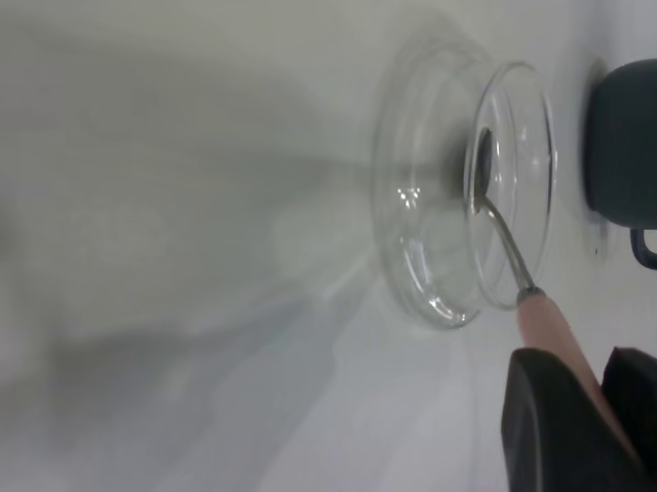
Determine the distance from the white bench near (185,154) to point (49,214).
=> 2.8 cm
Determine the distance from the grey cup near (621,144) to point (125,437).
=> 29.5 cm
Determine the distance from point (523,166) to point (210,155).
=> 17.4 cm
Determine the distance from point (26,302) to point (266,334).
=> 5.5 cm
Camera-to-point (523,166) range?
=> 26.1 cm
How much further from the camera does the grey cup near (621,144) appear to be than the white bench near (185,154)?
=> 20.9 cm
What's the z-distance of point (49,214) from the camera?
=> 9.5 cm
